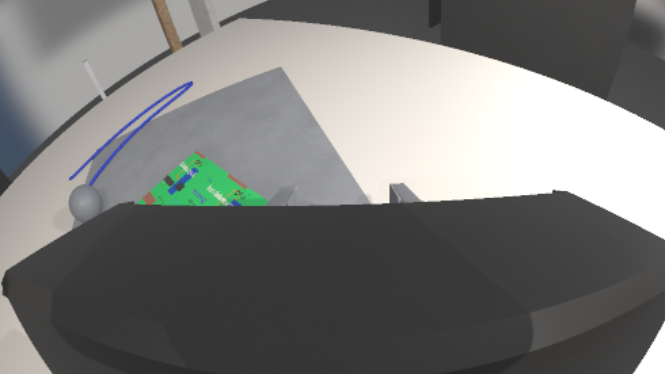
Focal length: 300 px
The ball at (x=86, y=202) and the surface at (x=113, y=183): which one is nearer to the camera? The ball at (x=86, y=202)
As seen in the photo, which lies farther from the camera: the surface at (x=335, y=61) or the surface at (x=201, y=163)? The surface at (x=335, y=61)
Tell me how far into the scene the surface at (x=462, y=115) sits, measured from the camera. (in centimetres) 27.4 cm
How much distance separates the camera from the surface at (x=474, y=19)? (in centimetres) 107.2 cm
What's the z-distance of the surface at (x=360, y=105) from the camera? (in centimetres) 31.2 cm
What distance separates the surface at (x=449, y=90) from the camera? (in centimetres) 30.7 cm
